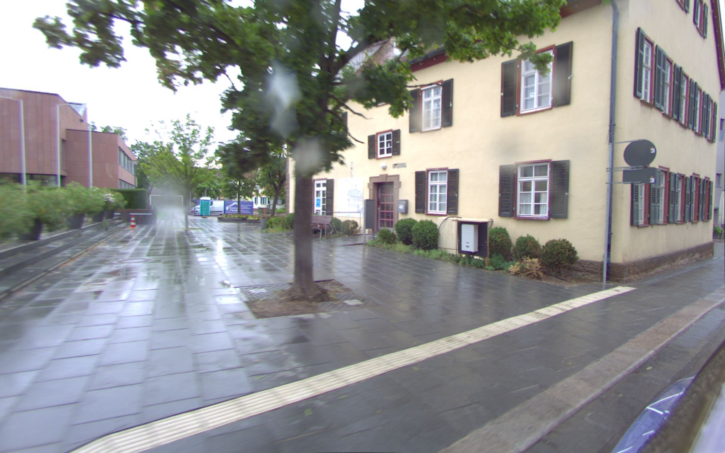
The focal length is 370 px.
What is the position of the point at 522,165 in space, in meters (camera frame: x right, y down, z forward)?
(4.87, -1.60, 11.05)

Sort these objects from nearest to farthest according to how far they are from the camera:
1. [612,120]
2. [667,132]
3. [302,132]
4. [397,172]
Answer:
[302,132] → [612,120] → [667,132] → [397,172]

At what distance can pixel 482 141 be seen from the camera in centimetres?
1188

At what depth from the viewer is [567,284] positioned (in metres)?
8.21

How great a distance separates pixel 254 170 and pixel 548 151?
8438 mm

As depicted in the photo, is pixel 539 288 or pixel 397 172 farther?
pixel 397 172

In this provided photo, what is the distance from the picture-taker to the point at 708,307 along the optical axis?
675 cm

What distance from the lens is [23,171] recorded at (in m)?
31.4

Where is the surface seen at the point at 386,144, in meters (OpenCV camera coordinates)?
(1.17, -3.10, 15.51)

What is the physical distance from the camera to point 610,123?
9.09 meters

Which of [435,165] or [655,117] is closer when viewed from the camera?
[655,117]

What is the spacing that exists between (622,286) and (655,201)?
134 inches

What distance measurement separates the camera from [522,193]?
1100 centimetres

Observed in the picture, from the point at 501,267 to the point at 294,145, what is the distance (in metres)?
6.64

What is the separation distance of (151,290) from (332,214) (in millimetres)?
12384

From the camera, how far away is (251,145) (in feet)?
16.0

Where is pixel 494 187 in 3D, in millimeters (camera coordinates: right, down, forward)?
(4219, -1034, 11555)

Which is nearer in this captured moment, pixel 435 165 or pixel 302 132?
pixel 302 132

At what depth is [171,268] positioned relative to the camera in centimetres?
840

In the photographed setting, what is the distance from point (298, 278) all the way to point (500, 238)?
660 centimetres

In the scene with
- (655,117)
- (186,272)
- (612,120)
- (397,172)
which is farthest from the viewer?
(397,172)

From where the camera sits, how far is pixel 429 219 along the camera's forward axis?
12.8m

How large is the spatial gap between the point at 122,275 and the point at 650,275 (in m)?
12.6
